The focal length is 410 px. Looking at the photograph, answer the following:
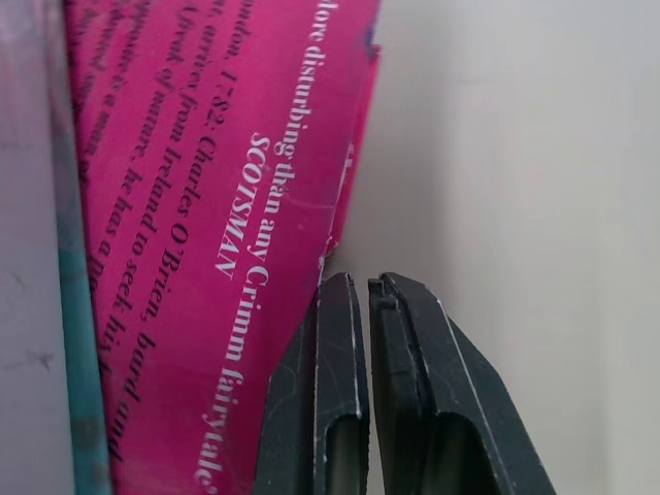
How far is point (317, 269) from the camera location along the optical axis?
0.309 feet

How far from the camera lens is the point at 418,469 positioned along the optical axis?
0.063m

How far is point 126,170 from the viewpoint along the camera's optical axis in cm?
10.2

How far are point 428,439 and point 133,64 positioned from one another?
114mm

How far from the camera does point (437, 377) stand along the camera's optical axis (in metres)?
0.062

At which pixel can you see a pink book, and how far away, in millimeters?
(238, 197), 98 millimeters

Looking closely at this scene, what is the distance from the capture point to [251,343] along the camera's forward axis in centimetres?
9.1

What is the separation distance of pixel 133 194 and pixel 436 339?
0.080 m

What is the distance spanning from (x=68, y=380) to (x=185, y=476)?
0.035 meters

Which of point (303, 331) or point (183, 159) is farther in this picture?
point (183, 159)

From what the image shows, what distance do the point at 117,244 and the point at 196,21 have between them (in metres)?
0.064

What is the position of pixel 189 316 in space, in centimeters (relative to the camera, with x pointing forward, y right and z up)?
(9.4, -3.1, -1.6)

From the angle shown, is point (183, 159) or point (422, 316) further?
point (183, 159)

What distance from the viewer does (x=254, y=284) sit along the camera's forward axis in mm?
94

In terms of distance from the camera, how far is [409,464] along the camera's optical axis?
2.49 inches

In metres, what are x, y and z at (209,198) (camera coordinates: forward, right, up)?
(0.098, -0.028, 0.012)

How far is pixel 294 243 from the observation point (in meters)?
0.095
